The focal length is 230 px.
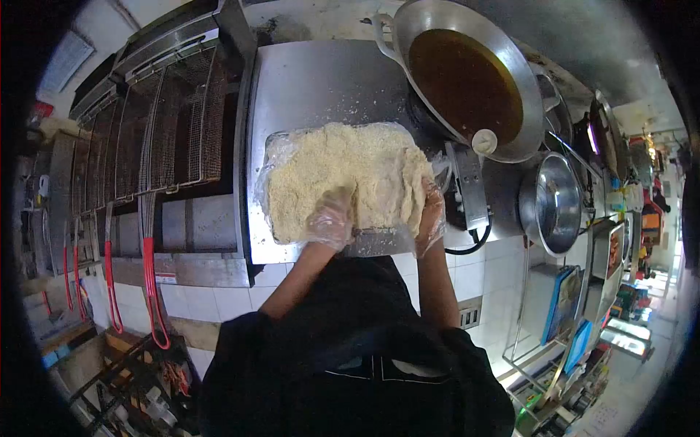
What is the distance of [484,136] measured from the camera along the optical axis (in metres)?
0.34

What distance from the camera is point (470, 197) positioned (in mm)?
554

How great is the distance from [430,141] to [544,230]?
617 mm

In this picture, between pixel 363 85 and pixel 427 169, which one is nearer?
pixel 427 169

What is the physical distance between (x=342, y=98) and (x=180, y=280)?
2.307ft

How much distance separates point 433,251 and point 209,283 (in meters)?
0.56

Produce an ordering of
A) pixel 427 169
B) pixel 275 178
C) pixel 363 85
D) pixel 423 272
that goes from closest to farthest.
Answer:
1. pixel 427 169
2. pixel 423 272
3. pixel 275 178
4. pixel 363 85

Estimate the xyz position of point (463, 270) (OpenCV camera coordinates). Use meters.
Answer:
(0.796, 0.393, 1.515)

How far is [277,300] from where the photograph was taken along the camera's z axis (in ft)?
1.27

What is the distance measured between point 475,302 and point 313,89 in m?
1.80

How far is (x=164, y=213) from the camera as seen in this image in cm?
54.4

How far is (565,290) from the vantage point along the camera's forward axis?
1.15 metres

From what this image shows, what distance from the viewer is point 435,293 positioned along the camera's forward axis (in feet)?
1.36

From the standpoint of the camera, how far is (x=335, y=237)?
1.413 ft

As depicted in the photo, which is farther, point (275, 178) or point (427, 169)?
point (275, 178)

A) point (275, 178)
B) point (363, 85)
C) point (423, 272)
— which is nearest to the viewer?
point (423, 272)

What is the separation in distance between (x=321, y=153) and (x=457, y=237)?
460mm

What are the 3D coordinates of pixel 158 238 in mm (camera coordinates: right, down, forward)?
(-605, 61, 484)

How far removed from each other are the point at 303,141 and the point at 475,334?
6.280ft

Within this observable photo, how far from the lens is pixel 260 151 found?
0.55 metres

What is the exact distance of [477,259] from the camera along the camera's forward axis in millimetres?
1496

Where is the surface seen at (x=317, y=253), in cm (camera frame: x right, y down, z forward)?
(-7.5, 6.8, 42.2)

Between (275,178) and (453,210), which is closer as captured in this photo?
(275,178)
